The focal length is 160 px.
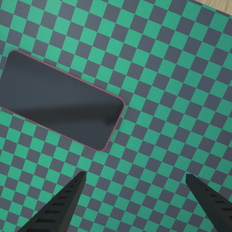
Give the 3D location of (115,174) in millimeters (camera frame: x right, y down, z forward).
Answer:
(-1, 81, 220)

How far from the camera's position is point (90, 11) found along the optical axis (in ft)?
0.631

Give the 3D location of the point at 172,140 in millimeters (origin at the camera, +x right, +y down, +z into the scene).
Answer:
(75, 33, 209)

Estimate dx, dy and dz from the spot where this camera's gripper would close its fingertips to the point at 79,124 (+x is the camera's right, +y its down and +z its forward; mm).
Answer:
(-61, -32, 93)

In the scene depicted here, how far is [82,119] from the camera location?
7.97 inches

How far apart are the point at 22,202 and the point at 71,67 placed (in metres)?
0.208

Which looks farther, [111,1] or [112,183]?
[112,183]

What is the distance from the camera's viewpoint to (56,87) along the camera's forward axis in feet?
0.651

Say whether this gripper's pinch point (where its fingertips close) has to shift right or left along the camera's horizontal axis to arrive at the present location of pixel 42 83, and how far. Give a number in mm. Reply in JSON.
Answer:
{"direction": "left", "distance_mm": 106}

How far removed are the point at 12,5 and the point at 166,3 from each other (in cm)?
18.8

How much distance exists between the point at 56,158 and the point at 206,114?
0.685ft

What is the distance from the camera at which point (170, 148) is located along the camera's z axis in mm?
211

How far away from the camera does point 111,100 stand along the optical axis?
19.8 centimetres

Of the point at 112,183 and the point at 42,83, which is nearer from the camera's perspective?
the point at 42,83

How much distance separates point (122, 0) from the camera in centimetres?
18.9

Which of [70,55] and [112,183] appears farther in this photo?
[112,183]

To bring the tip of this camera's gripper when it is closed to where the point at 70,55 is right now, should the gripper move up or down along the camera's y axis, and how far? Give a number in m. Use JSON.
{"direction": "up", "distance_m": 0.120}

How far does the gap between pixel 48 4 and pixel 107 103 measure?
5.52 inches

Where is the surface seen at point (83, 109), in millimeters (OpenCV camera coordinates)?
(-41, -9, 201)

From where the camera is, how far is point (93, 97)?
0.650ft

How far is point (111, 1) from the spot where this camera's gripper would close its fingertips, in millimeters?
198

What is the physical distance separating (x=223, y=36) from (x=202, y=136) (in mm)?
125

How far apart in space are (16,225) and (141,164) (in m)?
0.211

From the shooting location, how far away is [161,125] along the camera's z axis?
20.7 cm

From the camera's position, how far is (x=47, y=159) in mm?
221
